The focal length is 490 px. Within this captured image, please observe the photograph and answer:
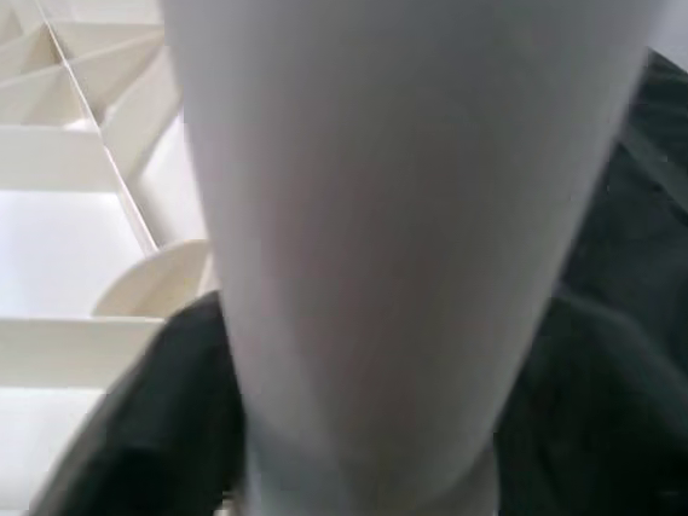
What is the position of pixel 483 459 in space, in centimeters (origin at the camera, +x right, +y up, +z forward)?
(1.8, -2.6, 6.3)

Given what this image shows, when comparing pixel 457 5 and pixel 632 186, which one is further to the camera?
pixel 632 186

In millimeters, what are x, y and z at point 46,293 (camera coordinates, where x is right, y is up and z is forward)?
(-115, -13, 186)

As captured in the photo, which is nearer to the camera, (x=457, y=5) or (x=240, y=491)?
(x=457, y=5)

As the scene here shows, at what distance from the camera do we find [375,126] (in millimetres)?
47

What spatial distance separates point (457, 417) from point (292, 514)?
2.8 centimetres

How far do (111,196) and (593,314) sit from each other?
0.779 feet

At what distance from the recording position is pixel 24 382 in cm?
15.7

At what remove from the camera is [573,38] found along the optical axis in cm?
4.3

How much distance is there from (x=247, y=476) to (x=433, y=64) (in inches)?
2.26

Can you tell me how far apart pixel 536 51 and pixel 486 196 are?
0.014 metres

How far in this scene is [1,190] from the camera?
24.2 centimetres

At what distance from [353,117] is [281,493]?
5.0 centimetres

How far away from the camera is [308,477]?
6.2cm

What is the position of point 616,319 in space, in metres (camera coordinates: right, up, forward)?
(0.036, -0.008, 0.065)

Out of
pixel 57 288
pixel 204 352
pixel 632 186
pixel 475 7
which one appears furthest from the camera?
pixel 632 186

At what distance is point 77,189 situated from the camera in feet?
0.827

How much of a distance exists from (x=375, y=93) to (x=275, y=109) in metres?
0.011

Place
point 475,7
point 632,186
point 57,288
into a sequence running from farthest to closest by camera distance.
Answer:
point 632,186, point 57,288, point 475,7

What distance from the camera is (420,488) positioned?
6.1 cm

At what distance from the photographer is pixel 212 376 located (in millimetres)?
60

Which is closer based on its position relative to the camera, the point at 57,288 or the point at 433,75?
the point at 433,75

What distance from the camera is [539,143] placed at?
48mm
